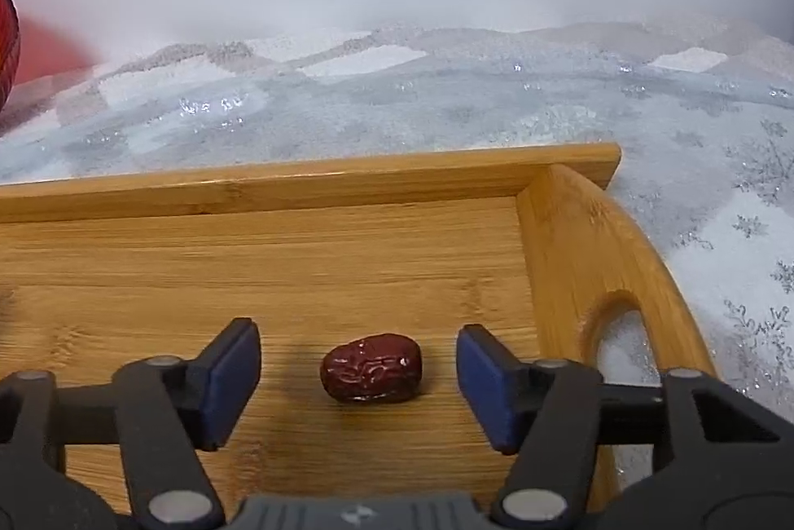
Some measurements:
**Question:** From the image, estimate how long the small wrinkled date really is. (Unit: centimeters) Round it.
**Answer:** 3 cm

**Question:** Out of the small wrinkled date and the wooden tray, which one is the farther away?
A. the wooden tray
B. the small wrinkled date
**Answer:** A

